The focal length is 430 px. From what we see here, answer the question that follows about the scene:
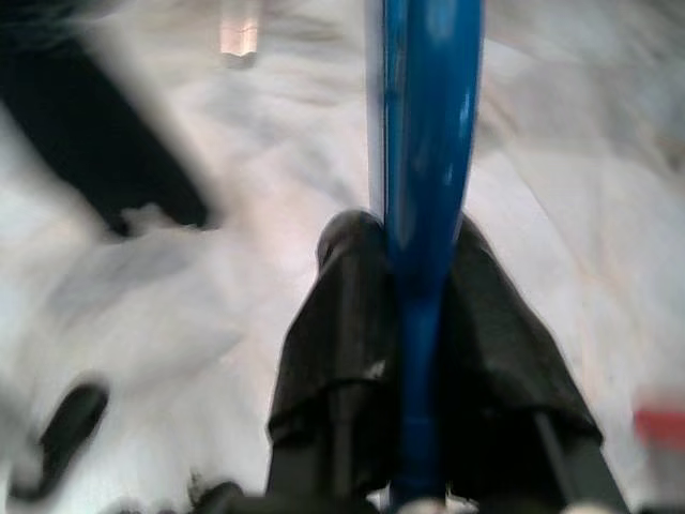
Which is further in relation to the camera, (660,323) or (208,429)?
(660,323)

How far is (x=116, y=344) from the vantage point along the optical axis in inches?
27.95

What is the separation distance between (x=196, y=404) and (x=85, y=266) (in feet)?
1.098

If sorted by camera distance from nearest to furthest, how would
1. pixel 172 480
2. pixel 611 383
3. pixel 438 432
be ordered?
pixel 438 432 < pixel 172 480 < pixel 611 383

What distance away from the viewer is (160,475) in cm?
62.6

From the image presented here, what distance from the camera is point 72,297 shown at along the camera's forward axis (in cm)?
74.6

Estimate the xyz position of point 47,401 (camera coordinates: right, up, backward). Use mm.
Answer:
(-449, -227, -659)

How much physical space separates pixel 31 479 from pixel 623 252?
42.62 inches

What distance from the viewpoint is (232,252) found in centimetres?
81.4

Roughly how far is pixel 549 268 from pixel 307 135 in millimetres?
565

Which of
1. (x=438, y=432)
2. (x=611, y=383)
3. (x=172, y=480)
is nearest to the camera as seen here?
(x=438, y=432)

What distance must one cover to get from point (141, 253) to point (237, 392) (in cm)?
32.3

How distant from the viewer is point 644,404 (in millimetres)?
767

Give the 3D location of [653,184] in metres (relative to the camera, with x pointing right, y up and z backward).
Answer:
(0.684, 0.148, -0.945)

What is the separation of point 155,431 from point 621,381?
0.797 metres

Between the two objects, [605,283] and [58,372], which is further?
[605,283]

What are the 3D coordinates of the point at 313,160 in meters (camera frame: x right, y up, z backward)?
(-0.060, 0.192, -0.907)

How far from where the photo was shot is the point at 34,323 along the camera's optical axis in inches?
28.15

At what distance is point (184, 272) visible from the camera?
790 millimetres

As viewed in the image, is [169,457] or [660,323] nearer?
[169,457]

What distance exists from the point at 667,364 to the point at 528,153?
49.3 centimetres

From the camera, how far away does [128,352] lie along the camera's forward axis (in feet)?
2.312

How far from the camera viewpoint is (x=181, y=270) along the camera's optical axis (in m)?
0.792
